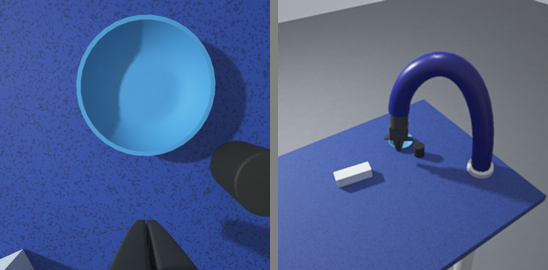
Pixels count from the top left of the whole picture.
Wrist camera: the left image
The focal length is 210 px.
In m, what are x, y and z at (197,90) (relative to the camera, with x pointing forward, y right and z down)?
(0.153, 0.046, -0.032)

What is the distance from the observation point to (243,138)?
16.7 cm

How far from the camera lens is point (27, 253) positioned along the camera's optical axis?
0.608 feet

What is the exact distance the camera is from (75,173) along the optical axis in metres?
0.176

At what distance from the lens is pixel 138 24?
5.66 inches

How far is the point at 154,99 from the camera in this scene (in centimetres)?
16.3

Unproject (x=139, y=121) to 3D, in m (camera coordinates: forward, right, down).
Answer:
(0.165, 0.004, -0.010)

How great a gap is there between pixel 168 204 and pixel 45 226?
0.353 ft

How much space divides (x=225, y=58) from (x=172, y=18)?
5.1cm

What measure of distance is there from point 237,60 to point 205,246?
0.154 metres

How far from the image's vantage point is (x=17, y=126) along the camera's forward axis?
0.571ft

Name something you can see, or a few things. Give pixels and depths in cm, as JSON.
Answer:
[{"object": "cylinder", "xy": [243, 174], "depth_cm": 12.3}, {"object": "bowl", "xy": [145, 85], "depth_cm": 16.2}]

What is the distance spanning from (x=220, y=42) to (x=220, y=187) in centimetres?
11.4

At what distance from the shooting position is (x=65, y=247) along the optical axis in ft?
0.601

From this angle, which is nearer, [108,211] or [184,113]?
[184,113]

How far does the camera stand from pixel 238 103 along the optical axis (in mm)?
165
